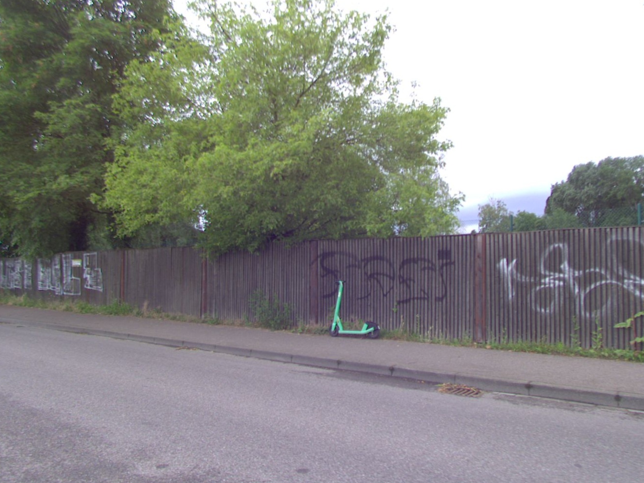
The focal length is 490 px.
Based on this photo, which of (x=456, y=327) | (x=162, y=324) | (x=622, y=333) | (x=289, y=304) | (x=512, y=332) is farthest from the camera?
(x=162, y=324)

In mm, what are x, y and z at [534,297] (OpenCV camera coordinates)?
(3747, 963, 8373)

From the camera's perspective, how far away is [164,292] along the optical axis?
48.8 ft

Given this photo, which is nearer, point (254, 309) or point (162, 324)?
point (254, 309)

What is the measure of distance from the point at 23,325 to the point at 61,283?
411cm

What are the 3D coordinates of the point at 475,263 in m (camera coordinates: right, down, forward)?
(2.92, 0.40, 9.12)

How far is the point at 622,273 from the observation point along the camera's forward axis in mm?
7602

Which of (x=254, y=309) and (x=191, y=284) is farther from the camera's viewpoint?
(x=191, y=284)

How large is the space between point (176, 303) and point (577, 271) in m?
10.9

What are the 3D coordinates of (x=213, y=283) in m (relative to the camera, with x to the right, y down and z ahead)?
(-2.98, 1.14, 13.57)

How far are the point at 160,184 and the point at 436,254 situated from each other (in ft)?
19.3

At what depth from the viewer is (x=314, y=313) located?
37.2 feet

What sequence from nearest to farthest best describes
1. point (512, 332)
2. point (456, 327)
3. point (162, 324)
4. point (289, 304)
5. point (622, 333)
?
point (622, 333) < point (512, 332) < point (456, 327) < point (289, 304) < point (162, 324)

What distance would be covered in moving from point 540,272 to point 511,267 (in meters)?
0.51

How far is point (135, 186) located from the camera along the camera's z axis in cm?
1115

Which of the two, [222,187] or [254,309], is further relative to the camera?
[254,309]

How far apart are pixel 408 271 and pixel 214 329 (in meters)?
5.14

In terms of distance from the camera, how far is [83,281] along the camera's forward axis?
1771 centimetres

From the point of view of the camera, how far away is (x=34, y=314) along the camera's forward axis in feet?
55.9

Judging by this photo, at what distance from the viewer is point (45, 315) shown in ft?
54.8

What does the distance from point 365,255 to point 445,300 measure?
2.08m

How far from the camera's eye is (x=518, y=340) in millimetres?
8499

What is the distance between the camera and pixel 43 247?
63.1ft
